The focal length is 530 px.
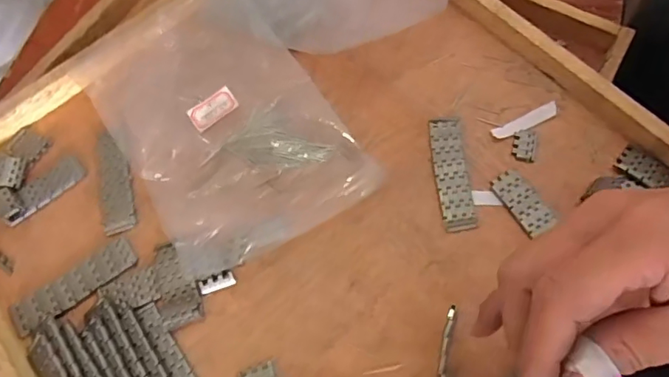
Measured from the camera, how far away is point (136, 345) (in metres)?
0.336

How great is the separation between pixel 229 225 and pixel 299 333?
0.275 ft

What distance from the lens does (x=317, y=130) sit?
0.380 m

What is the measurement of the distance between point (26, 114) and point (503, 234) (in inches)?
13.69

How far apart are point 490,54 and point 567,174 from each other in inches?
4.23

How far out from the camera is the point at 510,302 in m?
0.193

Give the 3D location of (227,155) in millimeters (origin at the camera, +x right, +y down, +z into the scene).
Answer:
(-74, -23, 380)

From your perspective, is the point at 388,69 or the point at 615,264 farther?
the point at 388,69

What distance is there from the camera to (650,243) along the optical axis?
0.163 meters

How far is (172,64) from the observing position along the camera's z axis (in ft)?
1.315

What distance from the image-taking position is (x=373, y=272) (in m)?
0.338

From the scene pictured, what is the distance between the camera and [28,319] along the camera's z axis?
1.167ft

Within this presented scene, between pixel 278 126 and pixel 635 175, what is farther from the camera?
pixel 278 126

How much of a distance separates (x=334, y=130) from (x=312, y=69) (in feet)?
0.172

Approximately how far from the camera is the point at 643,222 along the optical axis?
0.167 m

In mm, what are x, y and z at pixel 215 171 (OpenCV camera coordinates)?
(-81, -12, 375)

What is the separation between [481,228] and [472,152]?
5.4cm

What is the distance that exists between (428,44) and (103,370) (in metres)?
0.303

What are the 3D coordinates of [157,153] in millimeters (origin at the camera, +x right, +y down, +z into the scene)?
(-120, -25, 378)

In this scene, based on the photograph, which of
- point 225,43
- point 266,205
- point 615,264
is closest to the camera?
point 615,264

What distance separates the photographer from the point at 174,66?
1.312 ft

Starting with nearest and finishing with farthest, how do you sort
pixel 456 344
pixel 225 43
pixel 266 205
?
pixel 456 344
pixel 266 205
pixel 225 43

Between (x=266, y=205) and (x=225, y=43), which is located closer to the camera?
(x=266, y=205)
